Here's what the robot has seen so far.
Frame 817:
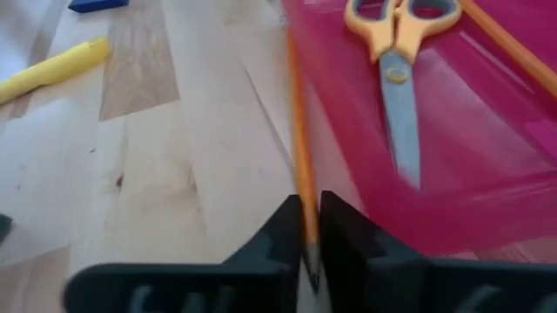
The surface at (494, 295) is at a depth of 3.5 cm.
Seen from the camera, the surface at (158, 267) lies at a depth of 3.6 cm.
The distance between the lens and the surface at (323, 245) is 9.4 cm.
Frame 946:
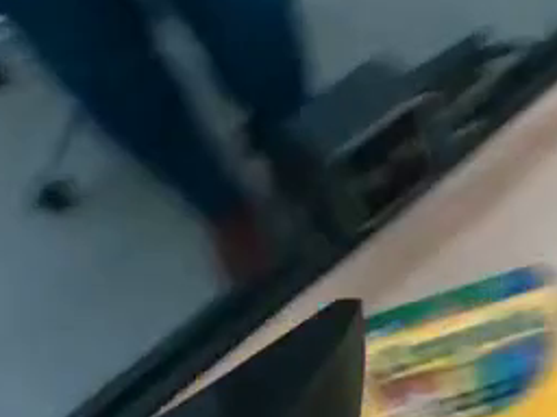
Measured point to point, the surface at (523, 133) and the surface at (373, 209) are 8.5 cm apart.
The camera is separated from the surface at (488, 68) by 28.0 cm.
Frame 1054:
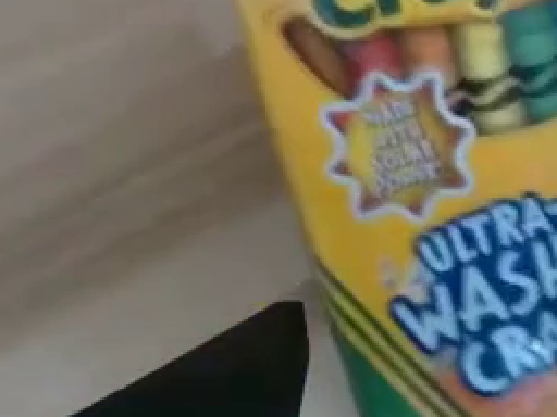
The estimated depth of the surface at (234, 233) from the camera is 14.5 cm.
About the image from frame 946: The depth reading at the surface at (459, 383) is 20.0 cm.
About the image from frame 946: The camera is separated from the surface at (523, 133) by 28.9 cm.
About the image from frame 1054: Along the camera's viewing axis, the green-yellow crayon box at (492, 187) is 9.7 cm out.
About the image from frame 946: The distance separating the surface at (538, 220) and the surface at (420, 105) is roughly 7.0 cm.
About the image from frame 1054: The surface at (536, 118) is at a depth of 9.5 cm.
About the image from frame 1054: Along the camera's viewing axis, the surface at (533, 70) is 9.5 cm out.
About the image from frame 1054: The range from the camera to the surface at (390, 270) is 9.9 cm.
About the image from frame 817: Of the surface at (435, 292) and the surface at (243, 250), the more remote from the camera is the surface at (243, 250).
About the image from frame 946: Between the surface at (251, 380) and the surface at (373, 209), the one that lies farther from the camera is the surface at (373, 209).
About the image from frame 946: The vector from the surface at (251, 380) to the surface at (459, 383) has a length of 13.7 cm.
